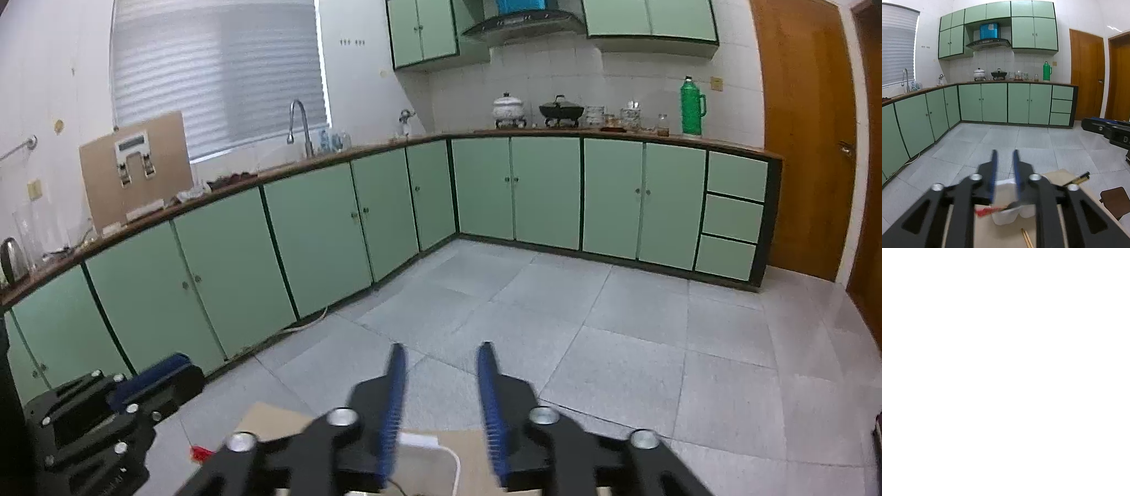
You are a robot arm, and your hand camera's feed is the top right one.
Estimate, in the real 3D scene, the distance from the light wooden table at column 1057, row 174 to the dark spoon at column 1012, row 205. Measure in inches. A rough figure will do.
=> 11
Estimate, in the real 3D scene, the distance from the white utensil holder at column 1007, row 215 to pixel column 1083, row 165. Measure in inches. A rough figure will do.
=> 51
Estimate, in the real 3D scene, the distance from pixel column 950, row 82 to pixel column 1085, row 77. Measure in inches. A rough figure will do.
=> 122
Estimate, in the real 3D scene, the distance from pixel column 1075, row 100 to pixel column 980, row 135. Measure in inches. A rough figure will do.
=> 65
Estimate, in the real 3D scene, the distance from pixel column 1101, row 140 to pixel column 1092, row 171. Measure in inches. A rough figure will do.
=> 35
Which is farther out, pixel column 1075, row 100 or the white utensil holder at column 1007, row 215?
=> pixel column 1075, row 100
